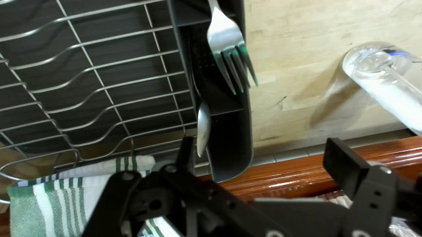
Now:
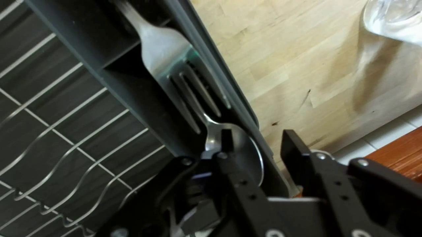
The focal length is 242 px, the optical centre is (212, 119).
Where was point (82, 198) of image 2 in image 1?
[76, 113]
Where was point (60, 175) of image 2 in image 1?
[68, 87]
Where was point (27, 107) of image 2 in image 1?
[68, 19]
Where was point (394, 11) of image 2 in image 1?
[365, 63]
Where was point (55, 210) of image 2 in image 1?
[49, 114]
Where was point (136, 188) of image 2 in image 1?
[125, 121]
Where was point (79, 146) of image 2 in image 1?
[96, 69]
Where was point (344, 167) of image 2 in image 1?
on the gripper
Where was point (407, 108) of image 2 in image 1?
[344, 137]
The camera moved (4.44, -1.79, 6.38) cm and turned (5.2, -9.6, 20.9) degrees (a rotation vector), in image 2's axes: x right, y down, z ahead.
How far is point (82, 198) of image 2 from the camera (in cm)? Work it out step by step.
Match in image 1: (76, 113)
Lens distortion: small
With the camera's turn undone = (76, 113) rotated by (-5.2, 9.6, -20.9) degrees = (133, 173)
Parallax in x = 133 - 82 = 51 px
Pixels from centre = 133 - 212 = -79 px
Depth = (focal length * move right - pixels from centre * move ahead) / parallax = (242 * 4.44 - (-79) * 6.38) / 51 = (1074.48 - (-504.02)) / 51 = 1578.5 / 51 = 31.0 cm
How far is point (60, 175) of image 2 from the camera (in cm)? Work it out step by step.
Match in image 1: (68, 87)
Lens distortion: small
With the camera's turn undone = (68, 87) rotated by (-5.2, 9.6, -20.9) degrees = (120, 153)
Parallax in x = 120 - 60 = 60 px
Pixels from centre = 120 - 212 = -92 px
Depth = (focal length * move right - pixels from centre * move ahead) / parallax = (242 * 4.44 - (-92) * 6.38) / 60 = (1074.48 - (-586.96)) / 60 = 1661.44 / 60 = 27.7 cm
